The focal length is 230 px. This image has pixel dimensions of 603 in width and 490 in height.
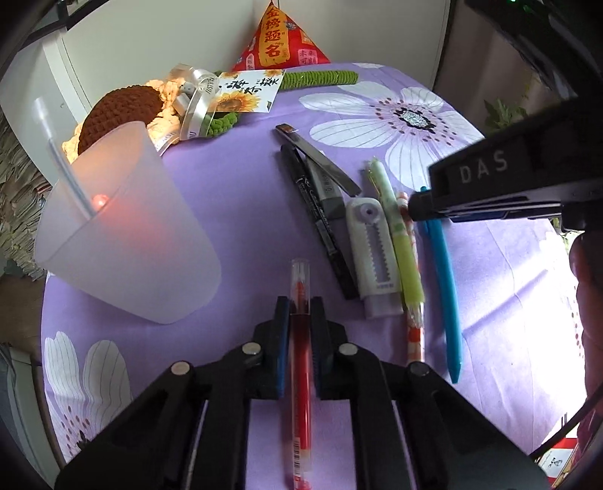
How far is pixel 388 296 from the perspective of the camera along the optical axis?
0.116 m

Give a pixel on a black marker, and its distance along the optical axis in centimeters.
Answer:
(320, 223), 14.6 centimeters

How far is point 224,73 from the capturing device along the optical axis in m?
0.237

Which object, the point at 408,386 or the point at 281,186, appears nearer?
the point at 408,386

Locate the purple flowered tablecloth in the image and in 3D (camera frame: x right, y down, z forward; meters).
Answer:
(234,195), at (-0.053, -0.039, 0.171)

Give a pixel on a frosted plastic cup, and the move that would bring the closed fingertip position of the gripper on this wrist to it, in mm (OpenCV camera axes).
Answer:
(125, 242), offset (-60, -36, -68)

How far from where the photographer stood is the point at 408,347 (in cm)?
10.7

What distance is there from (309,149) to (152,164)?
131mm

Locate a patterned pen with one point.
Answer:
[412, 319]

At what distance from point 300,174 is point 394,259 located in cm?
9.2

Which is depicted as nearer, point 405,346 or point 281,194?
point 405,346

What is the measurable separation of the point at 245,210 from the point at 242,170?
0.045 m

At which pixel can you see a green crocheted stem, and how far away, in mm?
(320, 78), 252 mm

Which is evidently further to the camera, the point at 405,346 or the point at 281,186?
the point at 281,186

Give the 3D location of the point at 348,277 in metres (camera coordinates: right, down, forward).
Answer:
(0.026, 0.018, 0.131)

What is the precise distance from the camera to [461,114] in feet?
1.882

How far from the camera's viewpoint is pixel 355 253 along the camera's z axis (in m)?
0.131

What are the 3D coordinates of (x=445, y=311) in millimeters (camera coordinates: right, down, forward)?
(85, 39, 115)

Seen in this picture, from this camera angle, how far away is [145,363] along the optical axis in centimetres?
10.9

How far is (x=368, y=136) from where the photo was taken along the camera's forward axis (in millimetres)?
204

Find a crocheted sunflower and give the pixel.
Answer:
(116, 109)

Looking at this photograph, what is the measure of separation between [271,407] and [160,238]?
100 mm

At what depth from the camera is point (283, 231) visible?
0.154 meters
